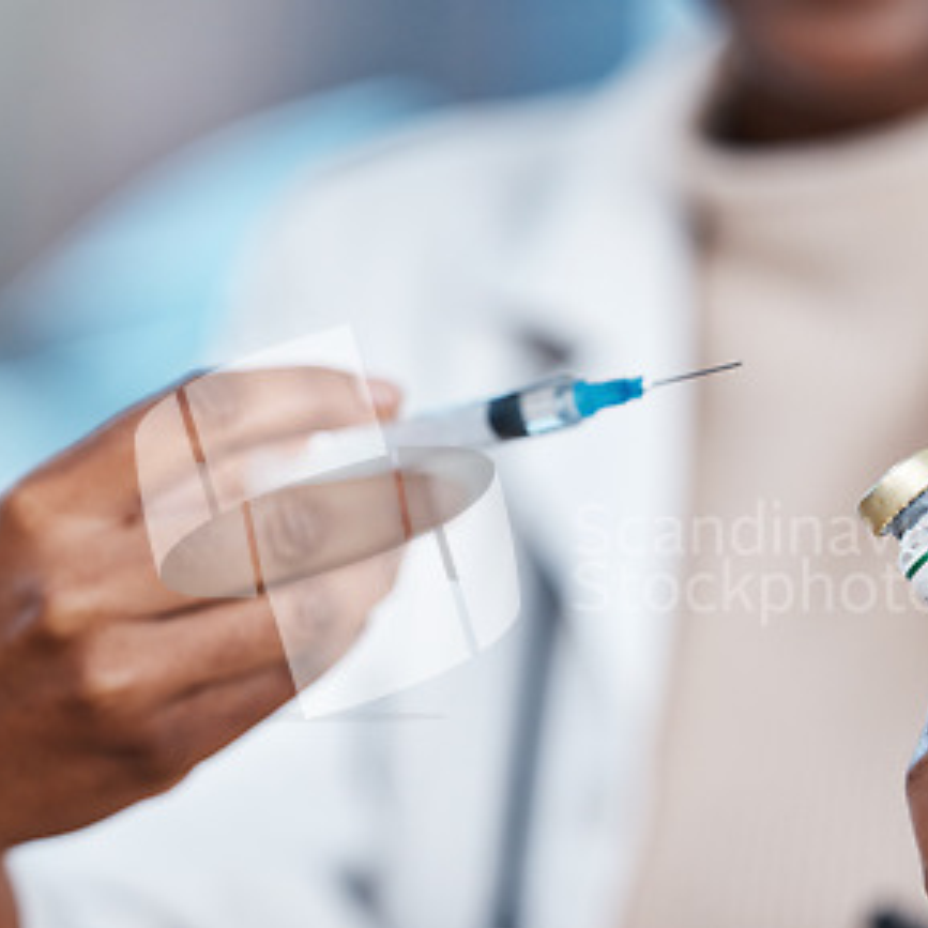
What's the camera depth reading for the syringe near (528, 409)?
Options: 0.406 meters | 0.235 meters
0.406 meters

